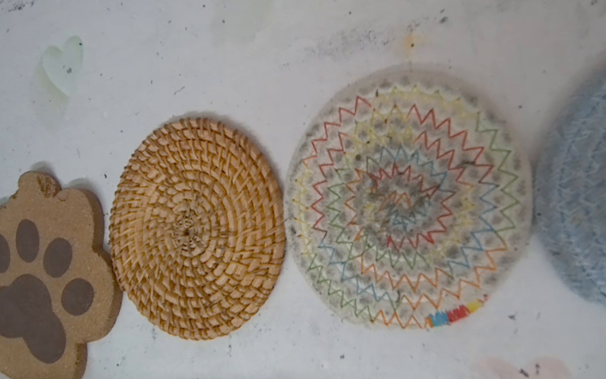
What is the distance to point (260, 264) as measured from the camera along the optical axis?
18.8 cm

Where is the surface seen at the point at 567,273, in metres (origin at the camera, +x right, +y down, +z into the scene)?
(0.101, 0.030, 0.140)

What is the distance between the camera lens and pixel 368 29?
18.2 centimetres

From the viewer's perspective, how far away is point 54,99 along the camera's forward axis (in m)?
0.253

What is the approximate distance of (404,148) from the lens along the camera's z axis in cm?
16.5

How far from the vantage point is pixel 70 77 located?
9.79 inches

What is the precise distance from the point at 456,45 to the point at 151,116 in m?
0.162

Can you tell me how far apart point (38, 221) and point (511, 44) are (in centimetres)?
26.8

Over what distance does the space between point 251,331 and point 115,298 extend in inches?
3.28

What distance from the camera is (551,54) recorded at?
153 millimetres

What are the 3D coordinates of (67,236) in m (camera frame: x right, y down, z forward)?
(-0.136, 0.026, 0.233)

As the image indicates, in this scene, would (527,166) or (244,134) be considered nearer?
(527,166)

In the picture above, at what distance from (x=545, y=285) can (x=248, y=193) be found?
0.448 feet

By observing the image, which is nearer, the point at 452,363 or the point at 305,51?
the point at 452,363

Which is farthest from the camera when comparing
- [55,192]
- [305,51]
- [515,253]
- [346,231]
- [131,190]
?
[55,192]

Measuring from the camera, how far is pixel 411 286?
0.160m

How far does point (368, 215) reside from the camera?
16.8 centimetres

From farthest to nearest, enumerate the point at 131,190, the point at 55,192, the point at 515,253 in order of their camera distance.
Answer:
the point at 55,192
the point at 131,190
the point at 515,253

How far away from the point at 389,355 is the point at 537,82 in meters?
0.124

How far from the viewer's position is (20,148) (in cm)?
26.1

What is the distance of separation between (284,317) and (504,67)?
142mm

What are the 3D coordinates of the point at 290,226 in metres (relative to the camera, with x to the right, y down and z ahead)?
(-0.005, 0.017, 0.183)
